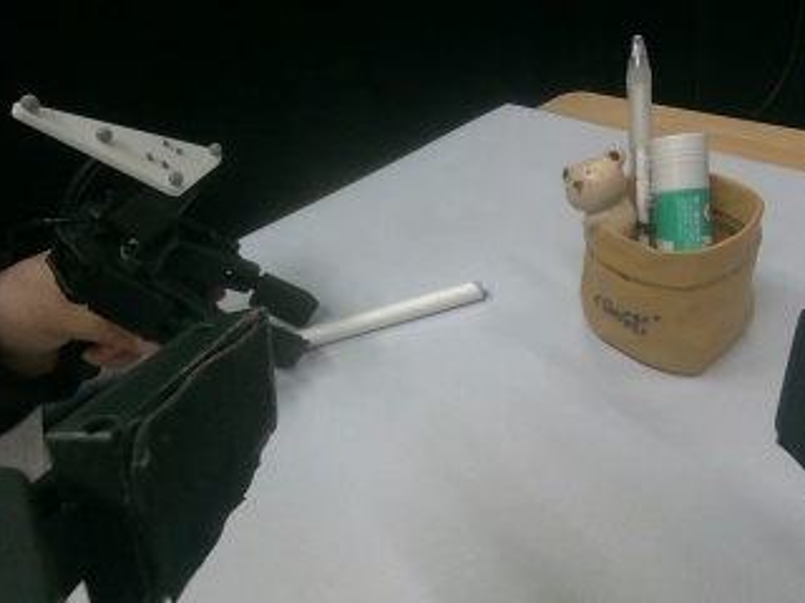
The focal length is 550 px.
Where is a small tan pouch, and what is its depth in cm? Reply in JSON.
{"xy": [667, 302], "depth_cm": 24.2}
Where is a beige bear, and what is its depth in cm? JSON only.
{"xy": [594, 179], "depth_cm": 24.1}
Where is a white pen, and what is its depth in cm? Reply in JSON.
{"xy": [637, 71], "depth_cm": 26.3}
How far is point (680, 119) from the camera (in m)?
0.532
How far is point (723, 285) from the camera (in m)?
0.235
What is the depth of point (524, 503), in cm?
23.6
